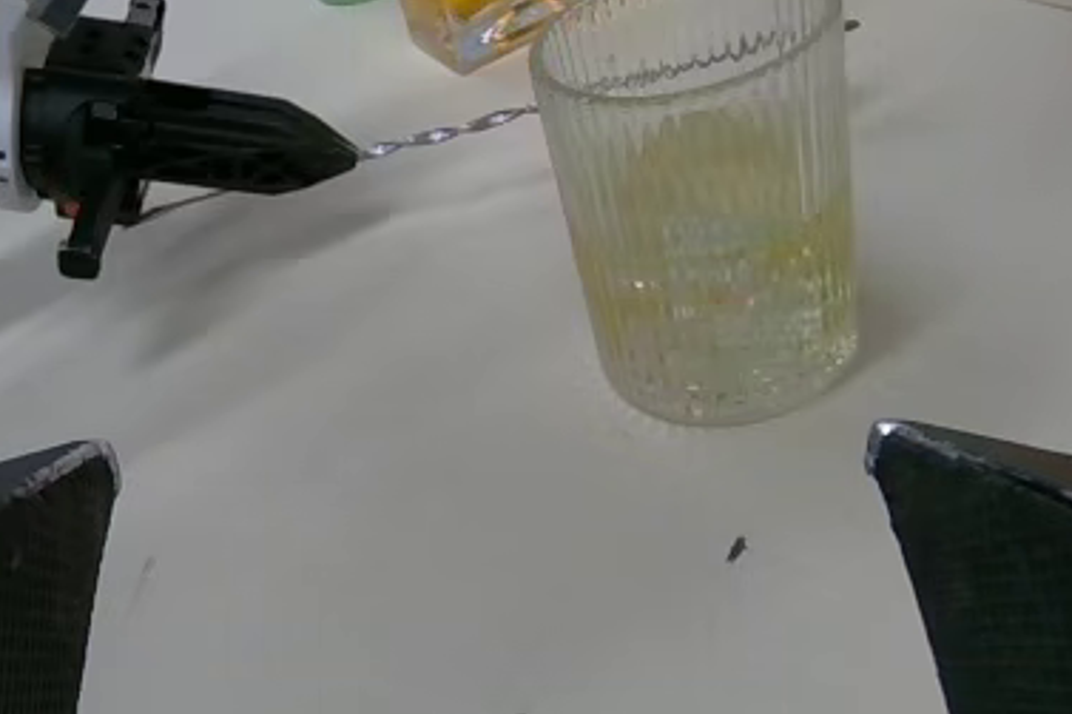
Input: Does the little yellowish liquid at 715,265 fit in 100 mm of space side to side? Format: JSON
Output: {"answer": true}
